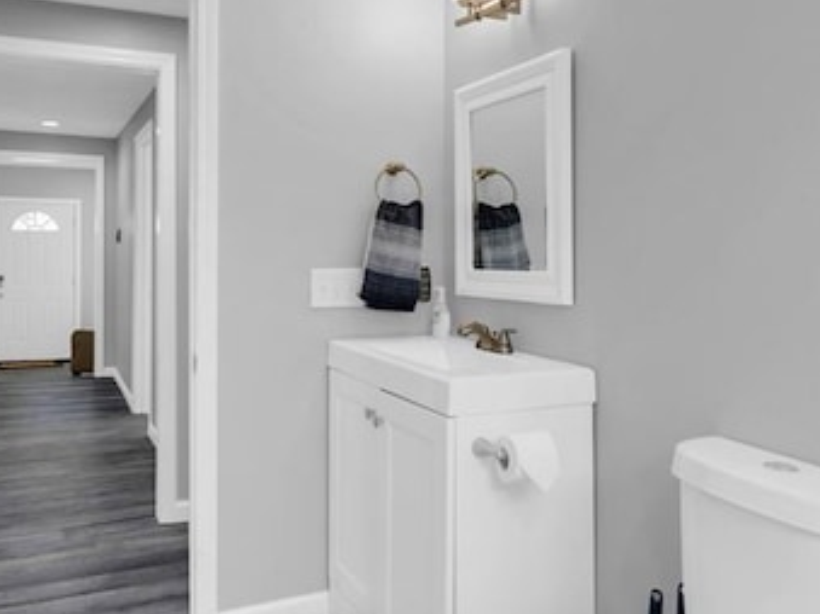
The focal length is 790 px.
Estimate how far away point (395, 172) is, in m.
2.62
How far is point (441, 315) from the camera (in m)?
2.60
